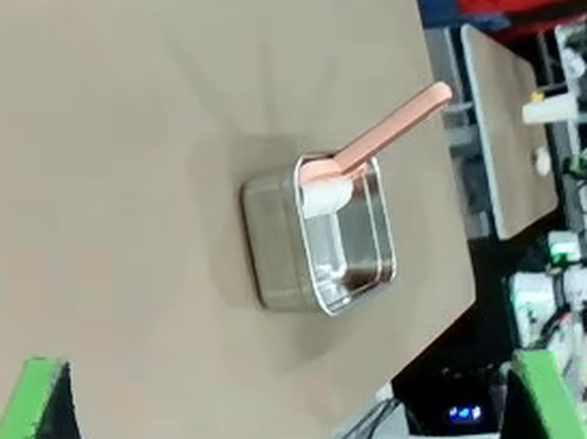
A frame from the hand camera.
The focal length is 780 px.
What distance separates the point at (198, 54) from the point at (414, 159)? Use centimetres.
Looks like 50 centimetres.
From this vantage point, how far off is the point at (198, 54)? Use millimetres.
Maybe 581 millimetres.
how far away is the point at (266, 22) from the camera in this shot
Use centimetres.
Roughly 69 centimetres.
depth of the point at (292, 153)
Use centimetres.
Close to 70 centimetres.
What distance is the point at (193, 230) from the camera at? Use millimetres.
I'd estimate 544 millimetres.
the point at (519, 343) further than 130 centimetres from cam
yes
